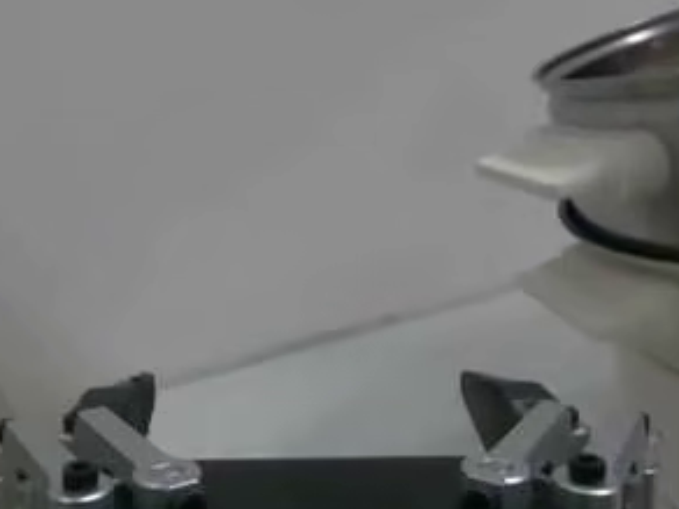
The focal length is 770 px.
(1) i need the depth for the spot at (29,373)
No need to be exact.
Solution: From the lens, the spot at (29,373) is about 28 inches away.
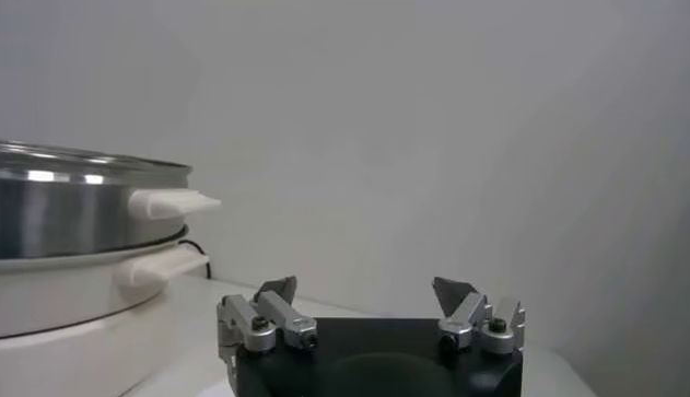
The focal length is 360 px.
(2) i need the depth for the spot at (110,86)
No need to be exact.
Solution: From the lens, the spot at (110,86) is about 29 inches away.
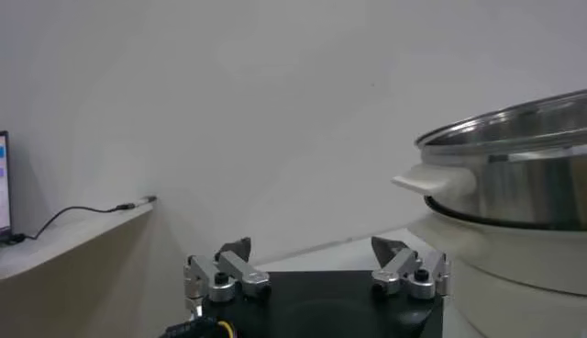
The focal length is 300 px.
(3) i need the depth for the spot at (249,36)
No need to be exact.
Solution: From the lens, the spot at (249,36) is about 25 inches away.
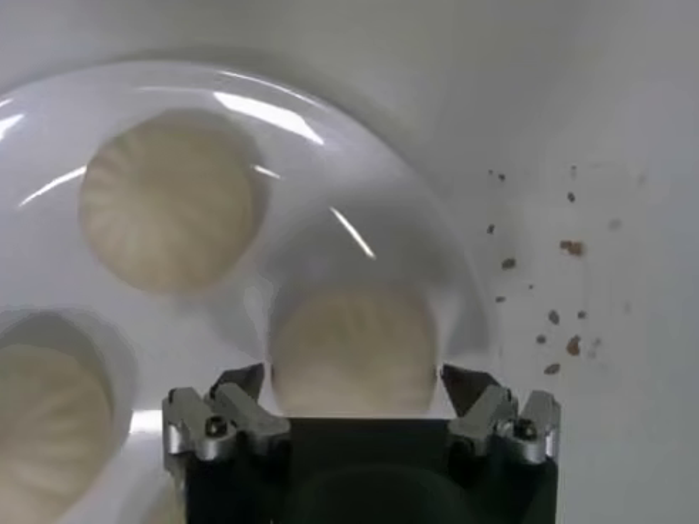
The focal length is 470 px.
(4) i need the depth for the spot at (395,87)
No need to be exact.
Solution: From the lens, the spot at (395,87) is about 10 inches away.
